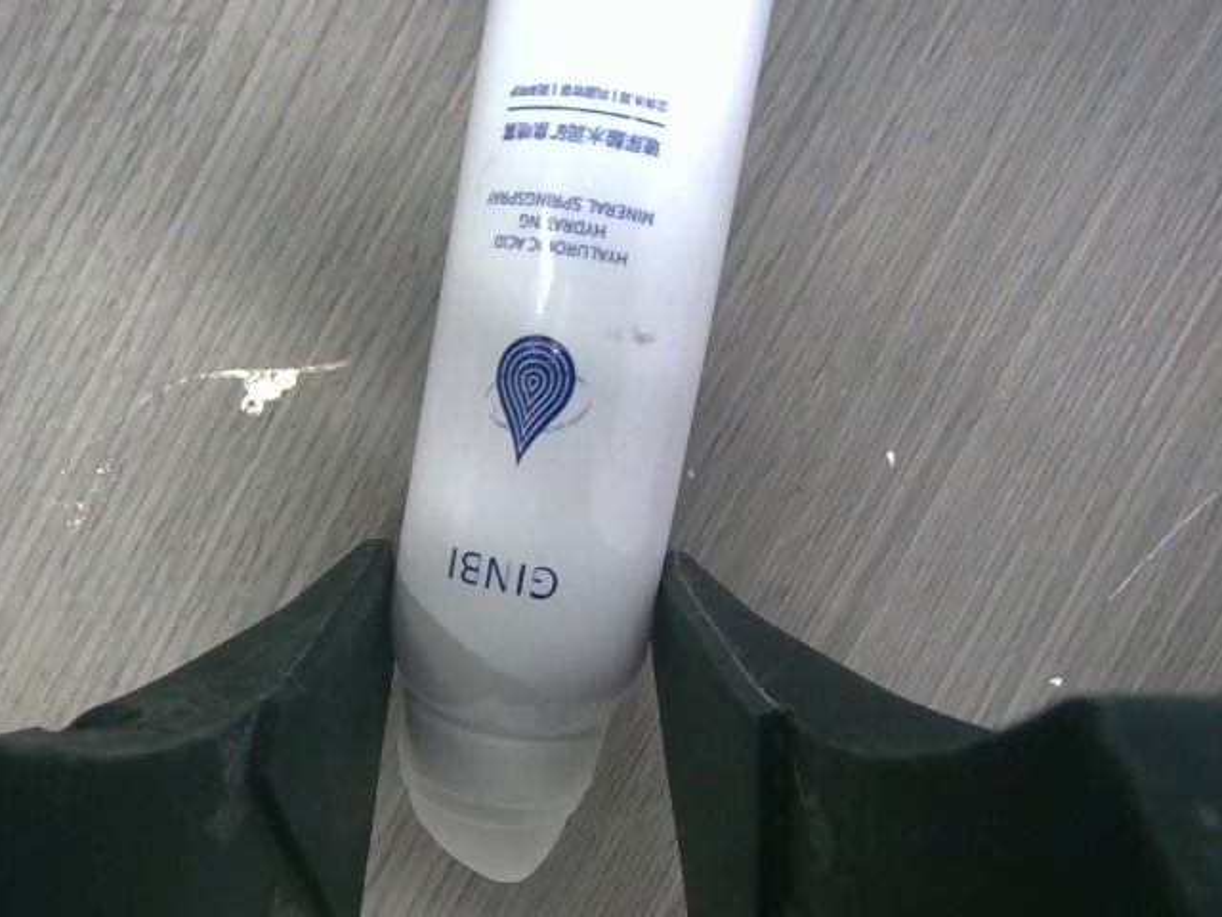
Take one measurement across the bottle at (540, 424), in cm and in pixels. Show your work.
Real span ≈ 3.9 cm
Opposite edges: (423, 405), (685, 449)
Apparent span = √((685 - 423)² + (449 - 405)²) = 266 px
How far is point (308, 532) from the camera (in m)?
0.15
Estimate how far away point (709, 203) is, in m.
0.12
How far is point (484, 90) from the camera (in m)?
0.12
